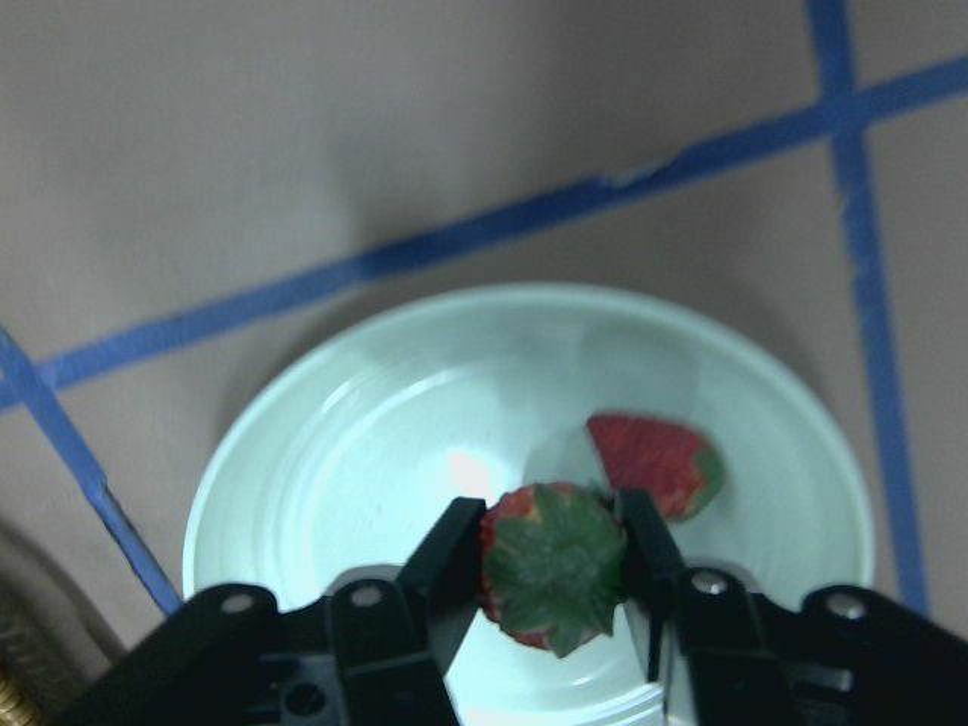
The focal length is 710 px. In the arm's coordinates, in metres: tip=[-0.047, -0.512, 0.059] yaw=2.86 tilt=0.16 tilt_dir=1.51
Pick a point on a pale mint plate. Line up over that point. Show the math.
Pale mint plate: at (465, 392)
Going straight down, the gripper lands at: (547, 531)
Error right in the image ≈ -0.020 m
Error up in the image ≈ 0.011 m
Image right, in the arm's axes = (cos(yaw), sin(yaw)) = (cos(2.86), sin(2.86)) = (-0.961, 0.278)
Image up, in the arm's axes = (-sin(yaw), cos(yaw)) = (-0.278, -0.961)
Move = error right * image right + error up * image up = -0.020 * (-0.961, 0.278) + 0.011 * (-0.278, -0.961) = (0.016, -0.016) m
New position = tip + move = (-0.047, -0.512) + (0.016, -0.016) = (-0.031, -0.528) m
Distance to move = sqrt(0.016^2 + (-0.016)^2) = 0.023 m
Lined up already (within 0.02 m)? 0.023 >= 0.02, so no
